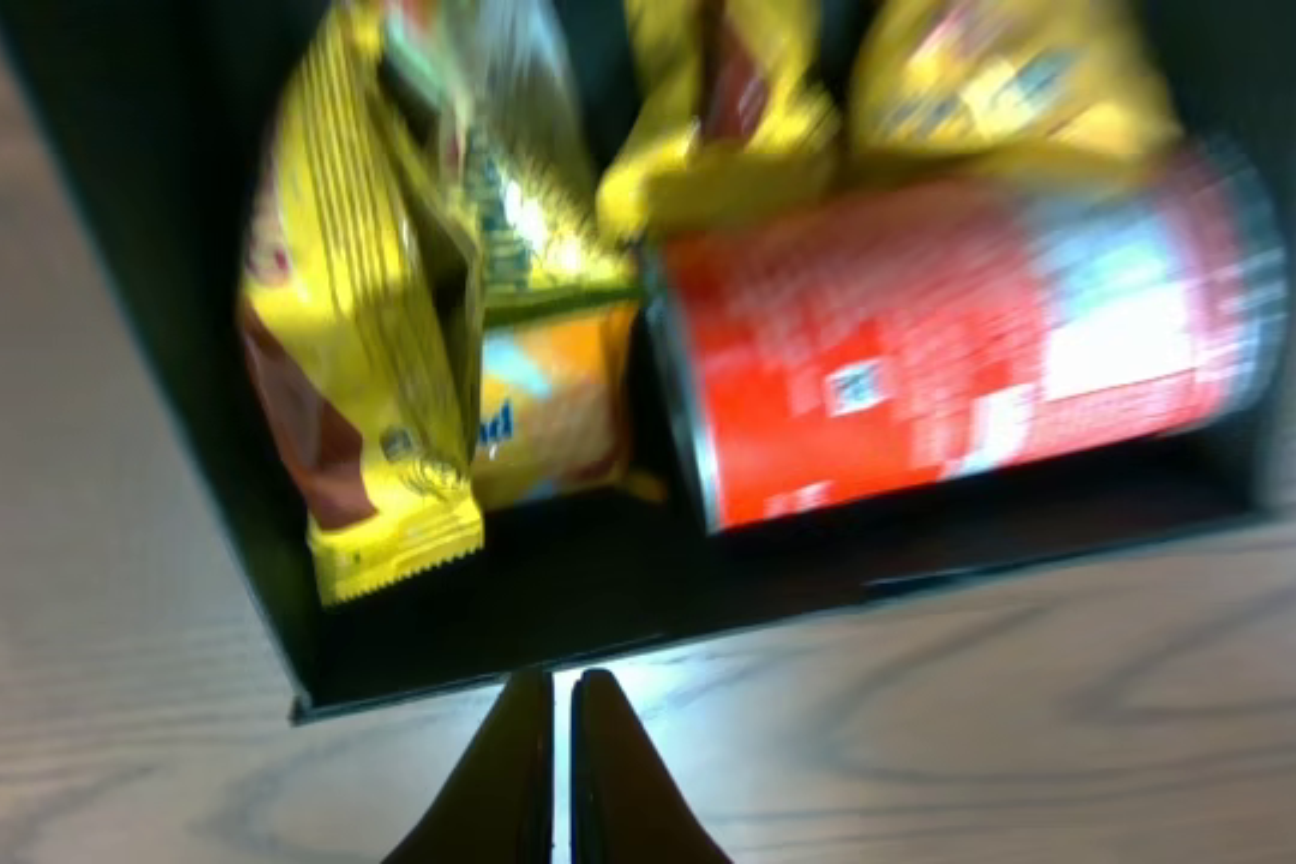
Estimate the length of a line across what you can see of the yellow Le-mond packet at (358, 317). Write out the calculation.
Physical size ≈ 10.0 cm
Edge pixels: (288, 89), (435, 564)
Size in the image = √((435 − 288)² + (564 − 89)²) = 497 px
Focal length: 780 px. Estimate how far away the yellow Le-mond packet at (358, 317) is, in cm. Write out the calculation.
Depth = focal length × physical size / size in the image = 780 × 10.0 / 497 = 15.7 cm
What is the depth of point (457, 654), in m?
0.16
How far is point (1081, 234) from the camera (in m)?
0.14
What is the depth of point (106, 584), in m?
0.24
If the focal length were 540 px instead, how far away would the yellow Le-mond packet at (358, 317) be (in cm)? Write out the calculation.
Depth = focal length × physical size / size in the image = 540 × 10.0 / 497 = 10.9 cm
